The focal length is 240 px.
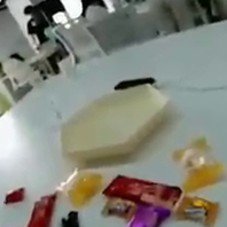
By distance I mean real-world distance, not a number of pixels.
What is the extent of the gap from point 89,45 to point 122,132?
2067 millimetres

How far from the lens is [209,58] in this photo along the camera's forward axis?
1.912ft

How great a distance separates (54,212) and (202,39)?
2.330ft

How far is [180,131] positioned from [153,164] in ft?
0.254

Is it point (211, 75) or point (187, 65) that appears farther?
point (187, 65)

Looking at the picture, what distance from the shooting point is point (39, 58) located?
3865mm

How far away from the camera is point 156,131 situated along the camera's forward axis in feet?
1.280

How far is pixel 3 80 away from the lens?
380.4 centimetres

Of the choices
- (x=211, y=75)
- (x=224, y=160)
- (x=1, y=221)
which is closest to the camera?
(x=224, y=160)

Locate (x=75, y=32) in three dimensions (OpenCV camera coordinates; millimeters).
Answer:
(-362, -821, 2329)

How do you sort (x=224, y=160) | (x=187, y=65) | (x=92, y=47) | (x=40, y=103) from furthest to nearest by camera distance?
(x=92, y=47) > (x=40, y=103) > (x=187, y=65) > (x=224, y=160)

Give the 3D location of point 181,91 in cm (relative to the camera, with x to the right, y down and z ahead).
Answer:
(13.9, -4.8, 48.2)

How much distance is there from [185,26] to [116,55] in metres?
1.504

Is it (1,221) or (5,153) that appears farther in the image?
(5,153)

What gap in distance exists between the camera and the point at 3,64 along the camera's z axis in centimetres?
342.7

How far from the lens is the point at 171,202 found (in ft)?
0.789

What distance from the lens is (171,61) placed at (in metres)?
0.671

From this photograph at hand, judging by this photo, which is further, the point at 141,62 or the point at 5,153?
the point at 141,62

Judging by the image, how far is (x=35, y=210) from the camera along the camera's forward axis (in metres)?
0.312

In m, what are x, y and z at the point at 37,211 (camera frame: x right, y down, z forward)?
(-0.106, 0.136, 0.308)

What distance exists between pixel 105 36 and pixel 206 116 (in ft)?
5.392

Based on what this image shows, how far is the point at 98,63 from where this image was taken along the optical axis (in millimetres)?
1043

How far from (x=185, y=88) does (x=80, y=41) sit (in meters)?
2.050
